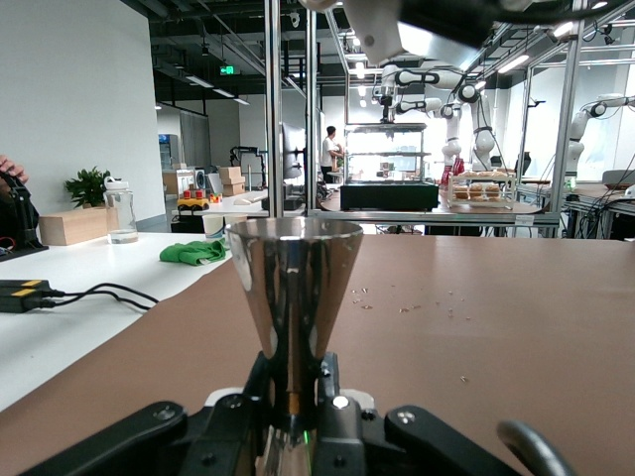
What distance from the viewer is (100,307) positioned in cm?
68.3

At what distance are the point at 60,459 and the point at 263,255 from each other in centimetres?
7.0

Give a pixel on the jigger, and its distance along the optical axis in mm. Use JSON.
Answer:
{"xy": [294, 288], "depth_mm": 117}

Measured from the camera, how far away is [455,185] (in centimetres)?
212.5

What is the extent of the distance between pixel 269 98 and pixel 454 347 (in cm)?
99.9

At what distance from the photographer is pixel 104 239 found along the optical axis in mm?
1294

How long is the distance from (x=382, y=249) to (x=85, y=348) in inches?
29.72

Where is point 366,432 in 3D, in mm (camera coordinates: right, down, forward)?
(13, 56, 111)

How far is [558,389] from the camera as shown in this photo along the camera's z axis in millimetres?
419

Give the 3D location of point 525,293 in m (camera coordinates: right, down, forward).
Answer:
(0.386, 0.096, 0.721)

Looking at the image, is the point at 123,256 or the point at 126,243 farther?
the point at 126,243

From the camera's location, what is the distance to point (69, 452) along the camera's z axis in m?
0.09

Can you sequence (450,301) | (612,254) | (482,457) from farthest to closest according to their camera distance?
(612,254)
(450,301)
(482,457)

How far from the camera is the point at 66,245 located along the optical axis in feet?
3.92

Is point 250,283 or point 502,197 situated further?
point 502,197

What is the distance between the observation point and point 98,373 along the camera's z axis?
454 mm

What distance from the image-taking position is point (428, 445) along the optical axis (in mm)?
99

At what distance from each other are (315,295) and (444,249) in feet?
3.34
